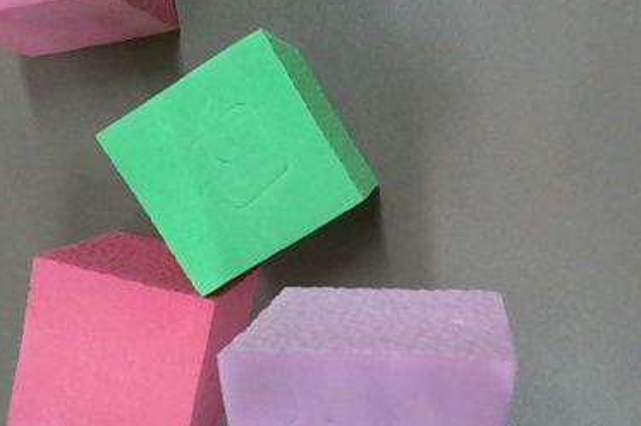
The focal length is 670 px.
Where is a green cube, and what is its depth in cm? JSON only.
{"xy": [241, 160], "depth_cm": 20.3}
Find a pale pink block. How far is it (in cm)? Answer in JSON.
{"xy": [366, 397], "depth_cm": 13.1}
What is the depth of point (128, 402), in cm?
21.5
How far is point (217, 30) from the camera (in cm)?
25.6
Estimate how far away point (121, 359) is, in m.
0.213
